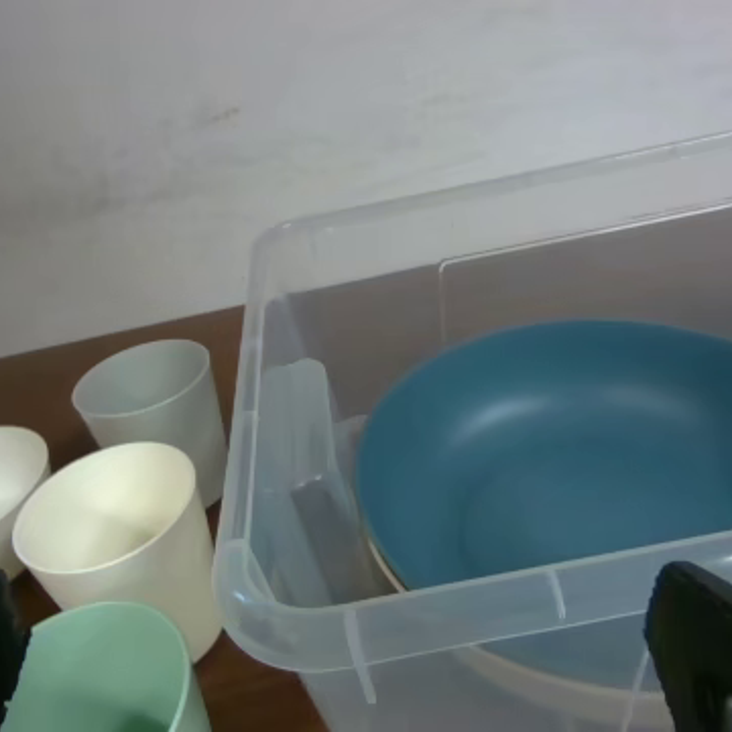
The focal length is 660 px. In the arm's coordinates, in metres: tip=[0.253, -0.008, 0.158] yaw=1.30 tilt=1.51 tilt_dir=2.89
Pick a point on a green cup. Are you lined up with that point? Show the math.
Green cup: pixel (106, 678)
Where the gripper would land, going straight down: below the image
Error right in the image ≈ -0.106 m
Error up in the image ≈ 0.080 m
Image right, in the arm's axes = (cos(yaw), sin(yaw)) = (cos(1.30), sin(1.30)) = (0.267, 0.964)
Image up, in the arm's axes = (-sin(yaw), cos(yaw)) = (-0.964, 0.267)
Move = error right × image right + error up × image up = -0.106 × (0.267, 0.964) + 0.080 × (-0.964, 0.267) = (-0.105, -0.081) m
Target = tip + move = (0.253, -0.008) + (-0.105, -0.081) = (0.148, -0.089) m
Distance to move = √((-0.105)² + (-0.081)²) = 0.133 m
Lined up (within 0.02 m)? 0.133 ≥ 0.02, so no
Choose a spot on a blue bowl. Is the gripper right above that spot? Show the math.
Blue bowl: pixel (586, 438)
Where the gripper would land, going straight down: below the image
Error right in the image ≈ 0.098 m
Error up in the image ≈ 0.201 m
Image right, in the arm's axes = (cos(yaw), sin(yaw)) = (cos(1.30), sin(1.30)) = (0.267, 0.964)
Image up, in the arm's axes = (-sin(yaw), cos(yaw)) = (-0.964, 0.267)
Move = error right × image right + error up × image up = 0.098 × (0.267, 0.964) + 0.201 × (-0.964, 0.267) = (-0.168, 0.148) m
Target = tip + move = (0.253, -0.008) + (-0.168, 0.148) = (0.085, 0.140) m
Distance to move = √((-0.168)² + 0.148²) = 0.224 m
Lined up (within 0.02 m)? 0.224 ≥ 0.02, so no
